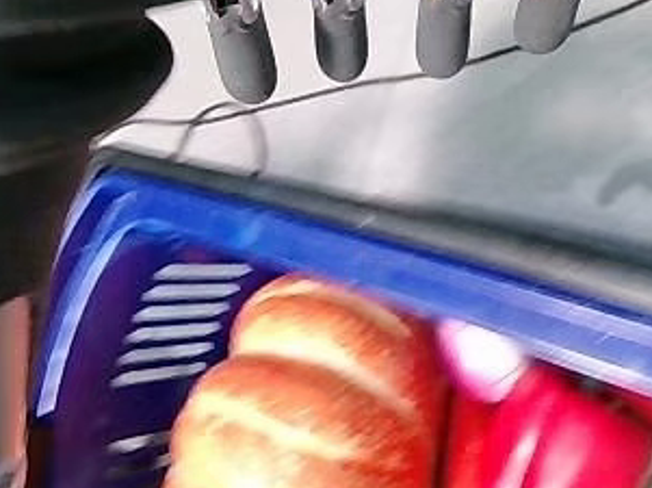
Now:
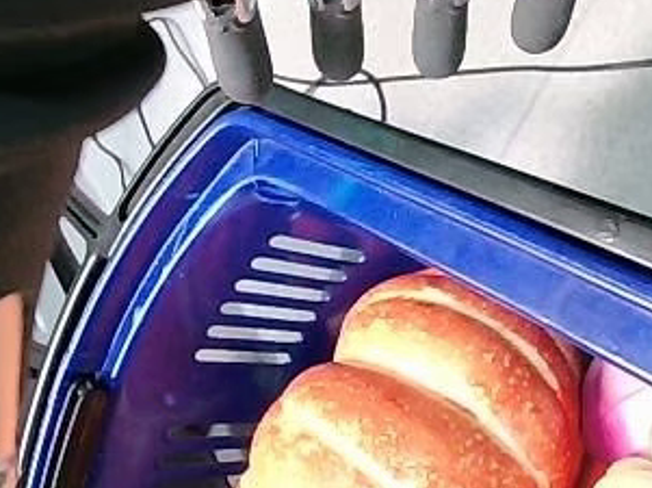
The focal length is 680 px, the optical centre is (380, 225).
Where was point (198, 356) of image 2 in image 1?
[117, 381]
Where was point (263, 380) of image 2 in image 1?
[178, 386]
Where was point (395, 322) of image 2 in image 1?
[273, 315]
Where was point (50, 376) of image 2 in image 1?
out of view
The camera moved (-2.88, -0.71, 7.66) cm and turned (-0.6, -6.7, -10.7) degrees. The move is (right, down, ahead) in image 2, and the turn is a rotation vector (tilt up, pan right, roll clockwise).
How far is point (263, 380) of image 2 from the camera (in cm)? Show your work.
In image 1: (178, 386)
Lens distortion: small
With the camera's turn undone = (178, 386) rotated by (0.6, 6.7, 10.7) degrees = (237, 342)
Disparity in y = 342 − 380 = -38 px
Pixels from centre = 342 − 225 = 117 px
Depth = (focal length × move down − pixels from centre × move ahead) / disparity = (680 × (-0.71) − 117 × 7.66) / (-38) = (-482.8 − 896.22) / (-38) = -1379.02 / (-38) = 36.3 cm
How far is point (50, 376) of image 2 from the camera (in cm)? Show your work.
In image 1: out of view, so can't triangulate
Depth ≈ 30.8 cm
